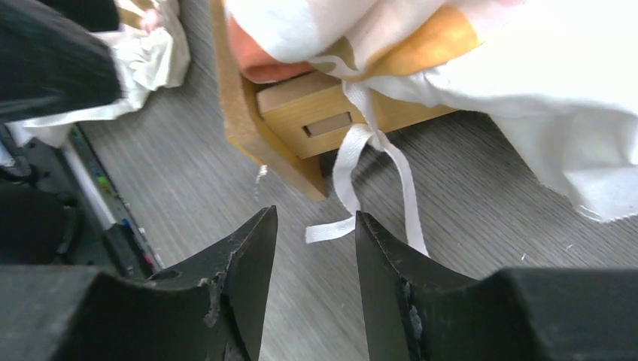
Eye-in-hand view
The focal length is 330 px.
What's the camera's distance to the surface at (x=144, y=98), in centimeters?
Maybe 27.0cm.
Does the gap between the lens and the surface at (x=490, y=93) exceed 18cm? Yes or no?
no
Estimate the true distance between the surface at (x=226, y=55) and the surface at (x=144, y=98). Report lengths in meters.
~0.188m
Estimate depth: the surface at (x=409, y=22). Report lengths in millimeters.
Estimated at 70mm.
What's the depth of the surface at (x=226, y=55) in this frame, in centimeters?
The depth is 12.2cm.
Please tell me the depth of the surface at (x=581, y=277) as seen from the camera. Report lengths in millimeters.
That's 34mm.
